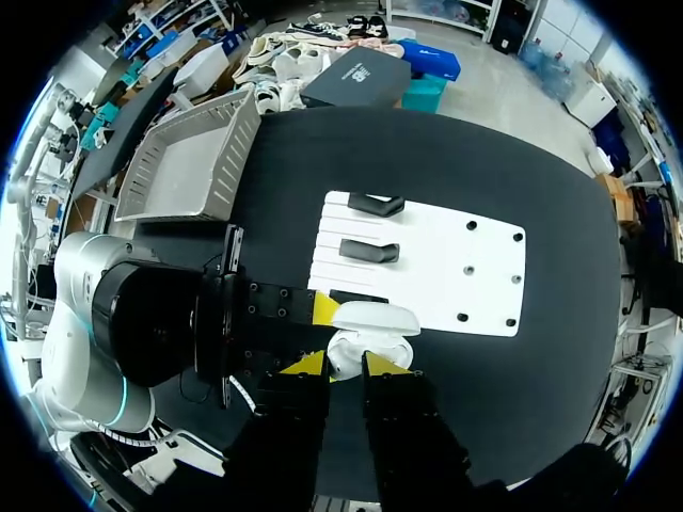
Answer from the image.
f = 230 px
> Say how far the point at (x=494, y=396) is from the case located at (x=374, y=321). Answer in centimeters.
29.1 cm
> Say how far the point at (x=301, y=109) is from the point at (x=472, y=105). Answer in centimeters.
148.4 cm
> Say how far the point at (x=349, y=422) is from the point at (x=401, y=205). Answer in centimeters.
29.7 cm
> Say how far the point at (x=188, y=117) is from the point at (x=203, y=209). Answer in centimeters.
28.9 cm
